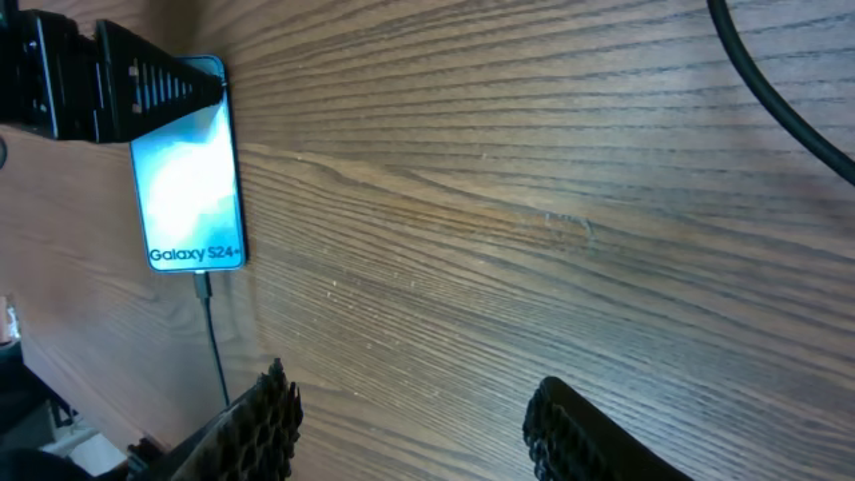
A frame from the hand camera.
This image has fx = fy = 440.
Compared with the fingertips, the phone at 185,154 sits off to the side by 18.4 cm left.
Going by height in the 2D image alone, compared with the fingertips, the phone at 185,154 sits higher.
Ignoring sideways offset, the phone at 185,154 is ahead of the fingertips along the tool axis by 25.3 cm.
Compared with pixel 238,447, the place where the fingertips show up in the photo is higher.
